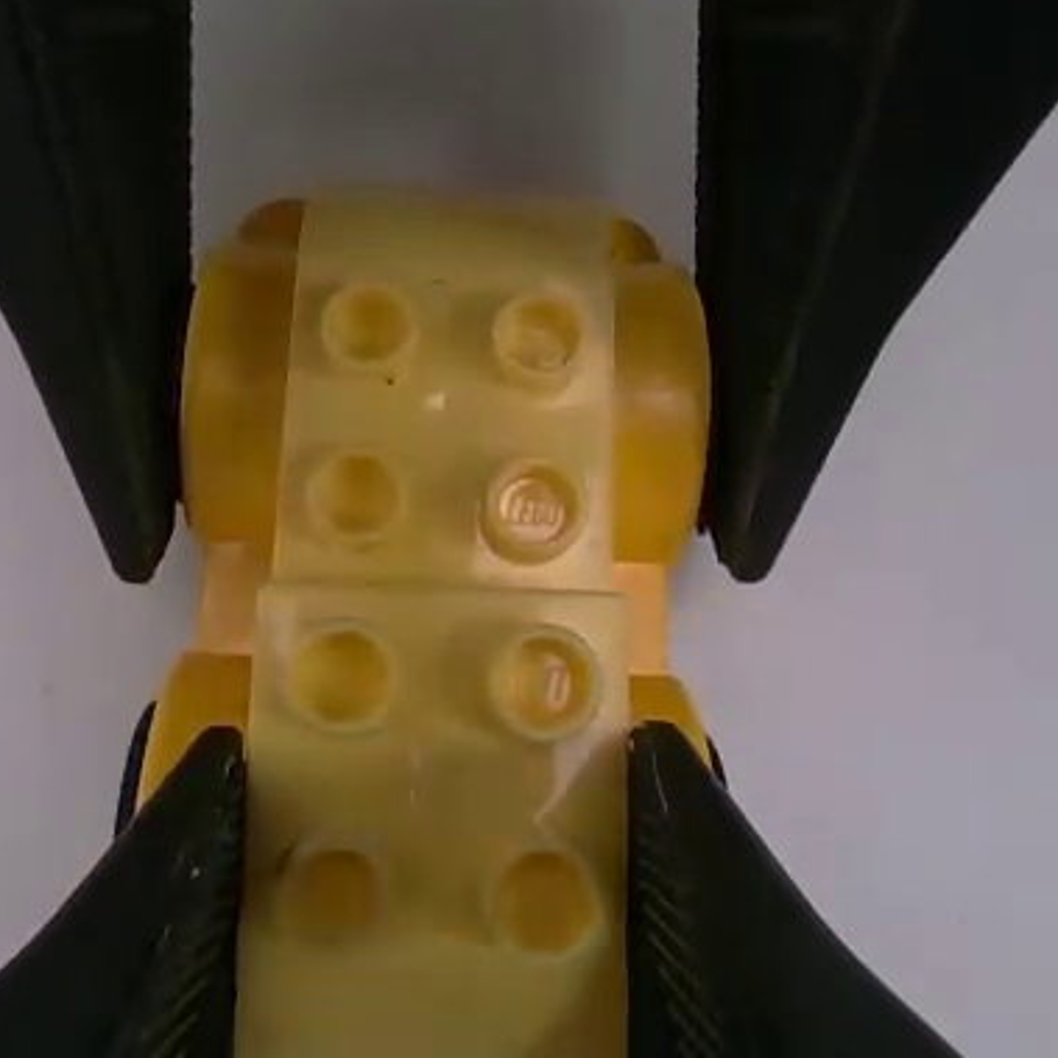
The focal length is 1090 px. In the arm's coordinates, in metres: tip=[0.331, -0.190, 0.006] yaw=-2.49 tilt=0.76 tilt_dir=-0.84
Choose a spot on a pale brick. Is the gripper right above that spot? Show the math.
Pale brick: pixel (436, 836)
Spot straight below the gripper: (417, 794)
Error right in the picture ≈ 0.003 m
Error up in the picture ≈ -0.003 m
Picture right, in the arm's axes = (cos(yaw), sin(yaw)) = (cos(-2.49), sin(-2.49)) = (-0.795, -0.606)
Picture up, in the arm's axes = (-sin(yaw), cos(yaw)) = (0.606, -0.795)
Move = error right × picture right + error up × picture up = 0.003 × (-0.795, -0.606) + (-0.003) × (0.606, -0.795) = (-0.004, 0.001) m
Target = tip + move = (0.331, -0.190) + (-0.004, 0.001) = (0.327, -0.189) m
Distance to move = √((-0.004)² + 0.001²) = 0.004 m
Lined up (within 0.02 m)? 0.004 < 0.02, so yes
